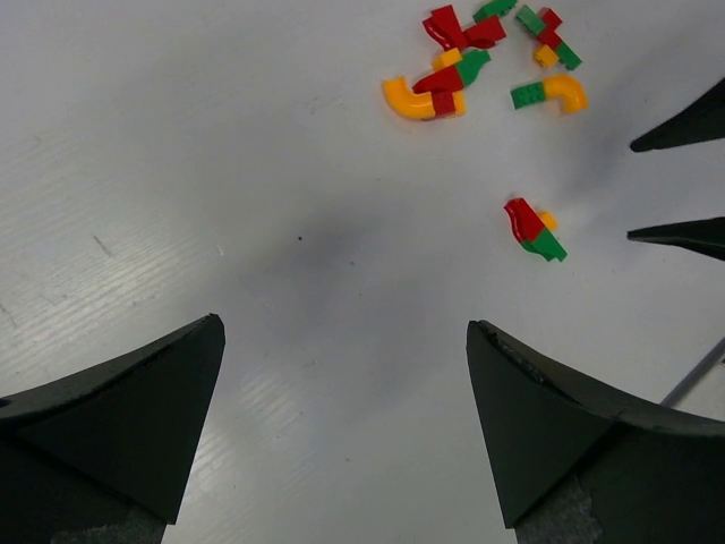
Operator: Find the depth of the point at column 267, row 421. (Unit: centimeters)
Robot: 30.3 cm
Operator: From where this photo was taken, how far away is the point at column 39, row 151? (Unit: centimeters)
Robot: 25.9 cm
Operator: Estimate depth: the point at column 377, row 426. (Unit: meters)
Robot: 0.328 m
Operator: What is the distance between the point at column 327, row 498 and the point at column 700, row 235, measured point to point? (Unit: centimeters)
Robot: 29.1 cm
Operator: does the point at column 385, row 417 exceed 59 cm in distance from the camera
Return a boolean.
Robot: false
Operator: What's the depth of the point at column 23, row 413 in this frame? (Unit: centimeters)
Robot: 6.9 cm
